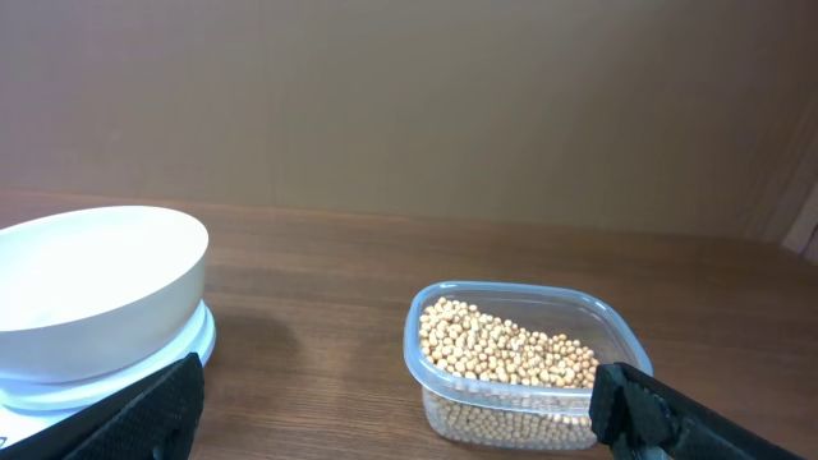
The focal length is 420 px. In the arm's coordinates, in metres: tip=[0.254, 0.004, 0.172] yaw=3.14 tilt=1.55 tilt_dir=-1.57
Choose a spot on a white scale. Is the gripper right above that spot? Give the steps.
White scale: at (38, 404)
Going straight down, the gripper lands: below the image
Offset right in the image ~ -0.224 m
Offset up in the image ~ 0.113 m
Image right, in the arm's axes = (cos(yaw), sin(yaw)) = (cos(3.14), sin(3.14)) = (-1.000, 0.002)
Image up, in the arm's axes = (-sin(yaw), cos(yaw)) = (-0.002, -1.000)
Move = offset right * image right + offset up * image up = -0.224 * (-1.000, 0.002) + 0.113 * (-0.002, -1.000) = (0.224, -0.113) m
Goal = tip + move = (0.254, 0.004) + (0.224, -0.113) = (0.478, -0.109) m
Distance to move = sqrt(0.224**2 + (-0.113)**2) = 0.251 m
Lined up (within 0.02 m)? 0.251 >= 0.02, so no
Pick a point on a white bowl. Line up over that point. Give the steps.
White bowl: at (104, 263)
Going straight down, the gripper lands: below the image
Offset right in the image ~ -0.260 m
Offset up in the image ~ 0.240 m
Image right, in the arm's axes = (cos(yaw), sin(yaw)) = (cos(3.14), sin(3.14)) = (-1.000, 0.002)
Image up, in the arm's axes = (-sin(yaw), cos(yaw)) = (-0.002, -1.000)
Move = offset right * image right + offset up * image up = -0.260 * (-1.000, 0.002) + 0.240 * (-0.002, -1.000) = (0.260, -0.241) m
Goal = tip + move = (0.254, 0.004) + (0.260, -0.241) = (0.514, -0.237) m
Distance to move = sqrt(0.260**2 + (-0.241)**2) = 0.355 m
Already lined up (within 0.02 m)? 0.355 >= 0.02, so no
